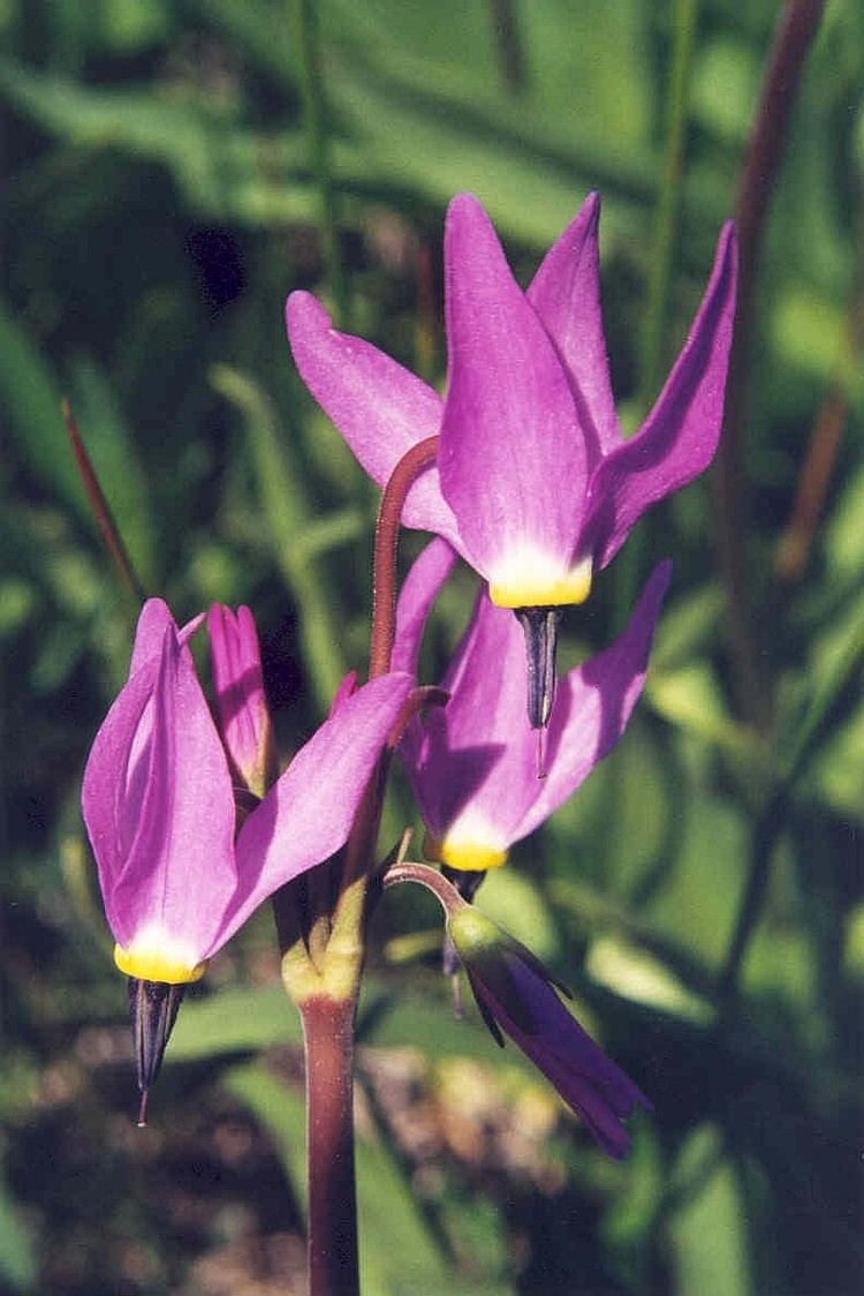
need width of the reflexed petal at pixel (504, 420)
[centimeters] 0.6cm
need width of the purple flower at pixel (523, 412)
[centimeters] 1.9cm
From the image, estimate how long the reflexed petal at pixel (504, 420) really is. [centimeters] 1.8cm
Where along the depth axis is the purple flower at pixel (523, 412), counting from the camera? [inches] 3.8in
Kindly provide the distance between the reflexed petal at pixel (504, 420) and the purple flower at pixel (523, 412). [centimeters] 0.1cm
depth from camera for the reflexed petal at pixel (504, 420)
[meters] 0.096m
